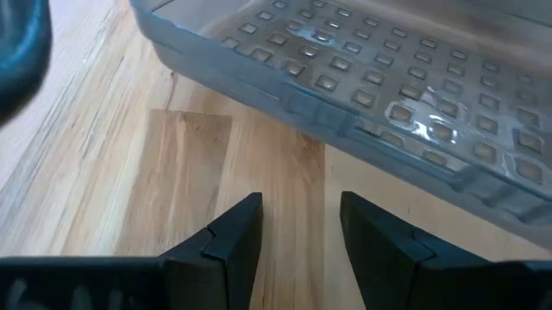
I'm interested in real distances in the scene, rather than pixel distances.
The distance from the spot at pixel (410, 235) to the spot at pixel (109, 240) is 9.8 cm.
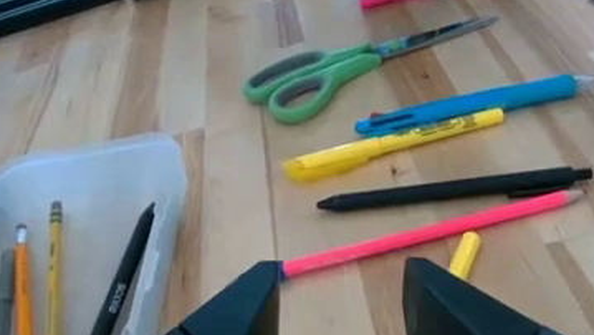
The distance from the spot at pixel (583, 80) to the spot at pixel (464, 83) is 7.1 cm.
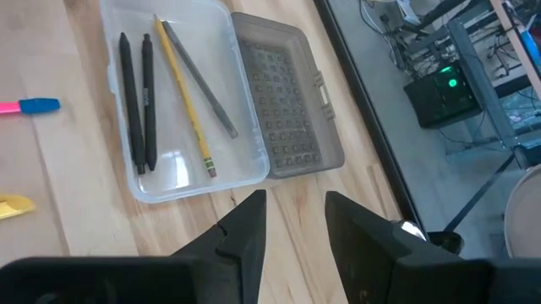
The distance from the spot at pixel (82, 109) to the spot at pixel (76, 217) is 9.3 cm.
